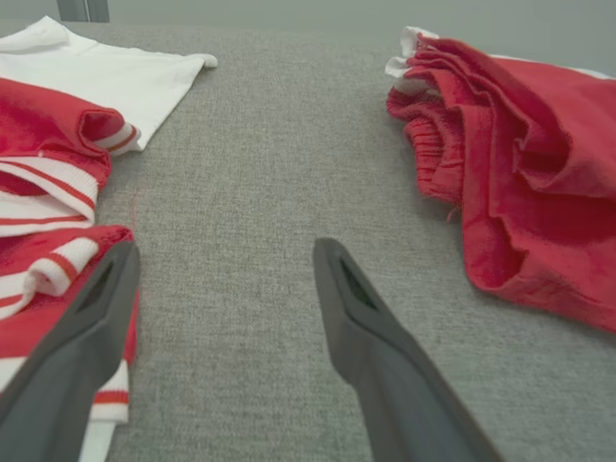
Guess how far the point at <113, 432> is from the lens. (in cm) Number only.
11.3

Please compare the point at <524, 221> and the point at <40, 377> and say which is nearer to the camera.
point at <40, 377>

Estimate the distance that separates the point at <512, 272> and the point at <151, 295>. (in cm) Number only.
12.5

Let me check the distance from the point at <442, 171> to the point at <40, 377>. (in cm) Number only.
15.9

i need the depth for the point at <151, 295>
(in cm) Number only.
14.3

